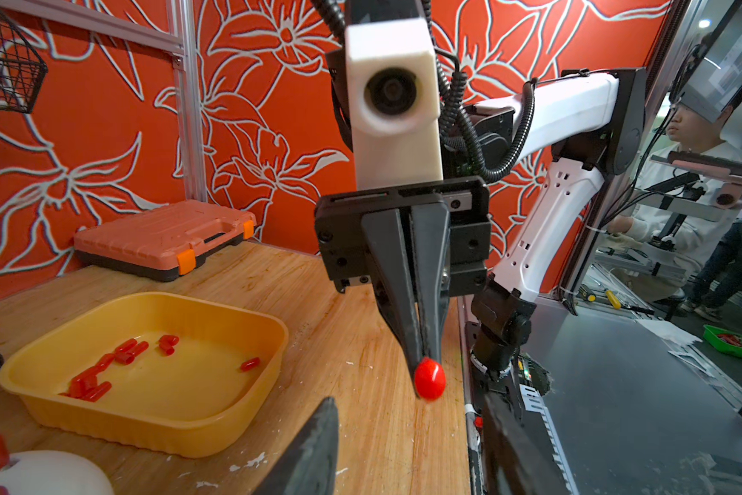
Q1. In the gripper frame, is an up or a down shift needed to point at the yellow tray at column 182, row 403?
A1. down

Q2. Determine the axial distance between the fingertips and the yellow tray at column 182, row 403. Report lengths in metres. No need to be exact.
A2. 0.16 meters

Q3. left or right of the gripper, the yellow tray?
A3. left

